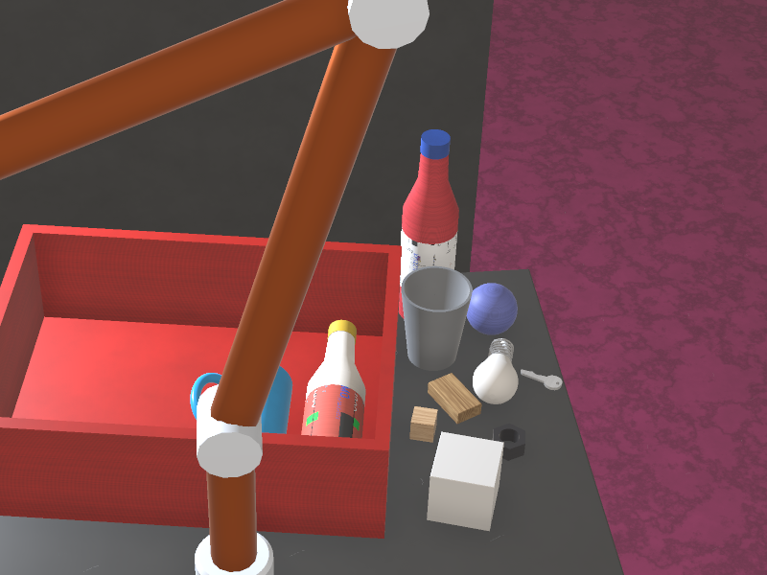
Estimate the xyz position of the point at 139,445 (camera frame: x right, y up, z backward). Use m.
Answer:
(-0.223, -0.144, -1.469)

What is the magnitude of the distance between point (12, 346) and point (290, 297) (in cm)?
48.4

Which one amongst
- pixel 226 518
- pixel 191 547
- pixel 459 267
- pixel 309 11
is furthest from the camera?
pixel 459 267

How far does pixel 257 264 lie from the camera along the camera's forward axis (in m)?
1.696

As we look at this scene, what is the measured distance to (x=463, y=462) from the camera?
5.020 ft

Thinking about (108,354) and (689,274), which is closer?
(108,354)

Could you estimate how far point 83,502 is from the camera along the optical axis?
1.522m

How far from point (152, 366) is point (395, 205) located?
2.002 ft

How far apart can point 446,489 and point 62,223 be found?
857mm

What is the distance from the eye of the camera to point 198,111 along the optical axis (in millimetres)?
2079

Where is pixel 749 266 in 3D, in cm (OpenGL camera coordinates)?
(70.2, 4.0, -308.6)

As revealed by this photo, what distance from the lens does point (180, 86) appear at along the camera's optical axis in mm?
1106

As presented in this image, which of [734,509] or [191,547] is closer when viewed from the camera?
[191,547]

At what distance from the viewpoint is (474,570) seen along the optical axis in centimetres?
150.8

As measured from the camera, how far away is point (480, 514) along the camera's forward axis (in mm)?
1533

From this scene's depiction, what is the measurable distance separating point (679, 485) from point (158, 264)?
4.047ft

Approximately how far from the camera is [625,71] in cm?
361.1
